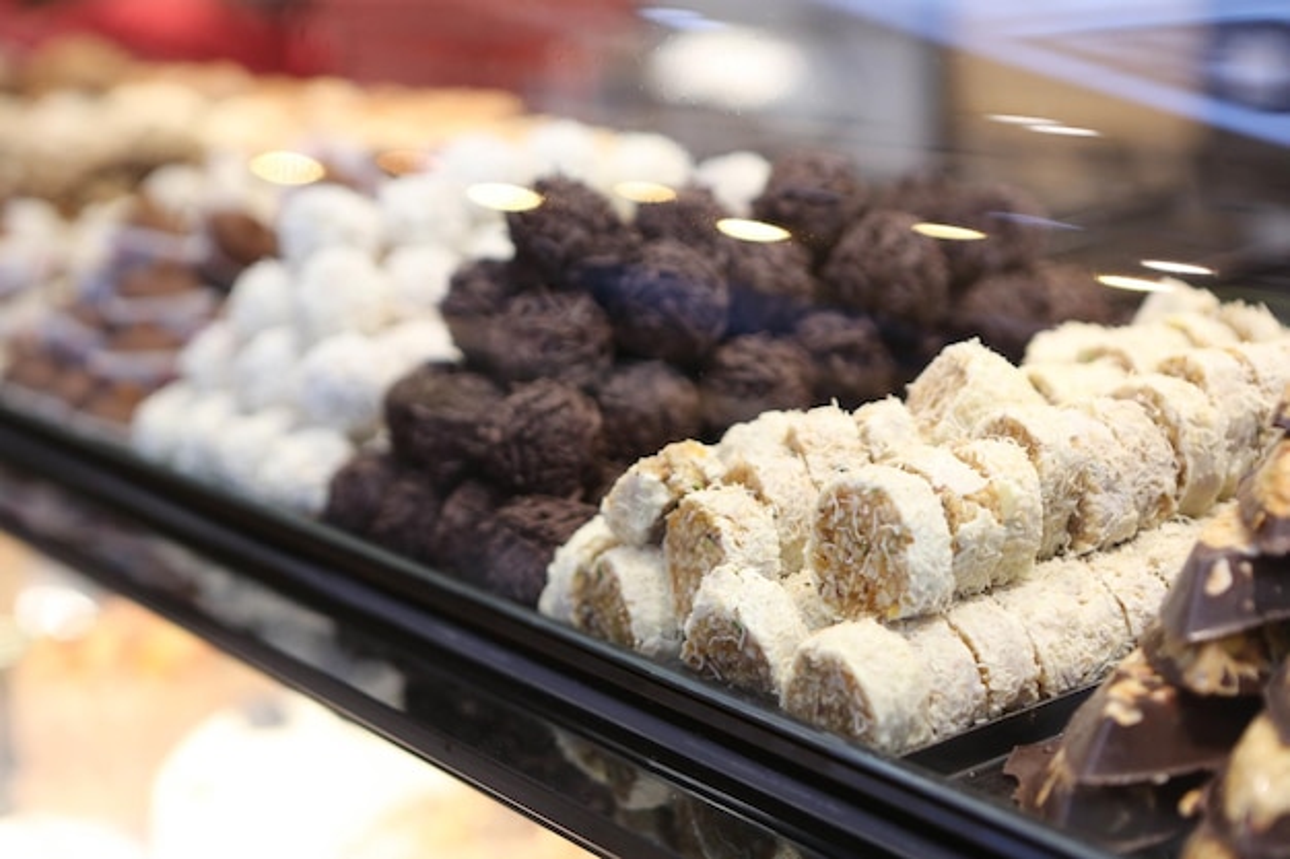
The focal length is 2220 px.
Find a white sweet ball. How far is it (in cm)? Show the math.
Location: (326, 221)
Endpoints: (279, 227), (380, 217)
Span in the image = √((380 - 279)² + (227 - 217)²) = 101 px
Real span ≈ 2.8 cm
Depth = focal length · real span / span in the image = 2220 · 2.8 / 101 = 61.5 cm
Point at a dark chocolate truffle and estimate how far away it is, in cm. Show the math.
Location: (545, 338)
Endpoints: (458, 347), (613, 332)
Span in the image = √((613 - 458)² + (347 - 332)²) = 156 px
Real span ≈ 3.5 cm
Depth = focal length · real span / span in the image = 2220 · 3.5 / 156 = 49.8 cm
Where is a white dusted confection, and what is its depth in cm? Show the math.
Location: (883, 544)
Endpoints: (845, 474), (918, 614)
Span in the image = √((918 - 845)² + (614 - 474)²) = 158 px
Real span ≈ 2.8 cm
Depth = focal length · real span / span in the image = 2220 · 2.8 / 158 = 39.3 cm
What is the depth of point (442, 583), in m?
0.484
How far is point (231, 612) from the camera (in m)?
0.519
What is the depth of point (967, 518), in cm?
38.8
